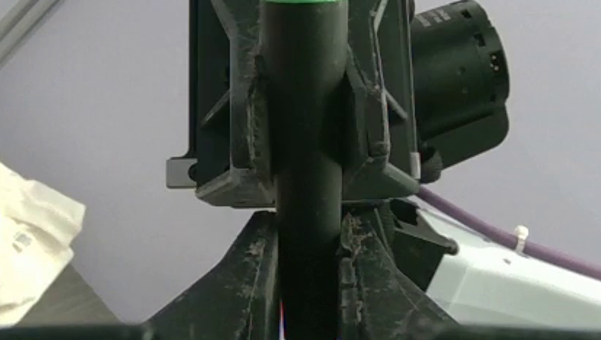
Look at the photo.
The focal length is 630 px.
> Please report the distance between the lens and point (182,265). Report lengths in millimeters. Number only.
803
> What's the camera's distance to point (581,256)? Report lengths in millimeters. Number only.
726
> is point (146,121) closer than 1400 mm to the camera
yes
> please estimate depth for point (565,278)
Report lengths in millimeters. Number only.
331
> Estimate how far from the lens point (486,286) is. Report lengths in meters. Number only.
0.309
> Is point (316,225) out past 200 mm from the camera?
no
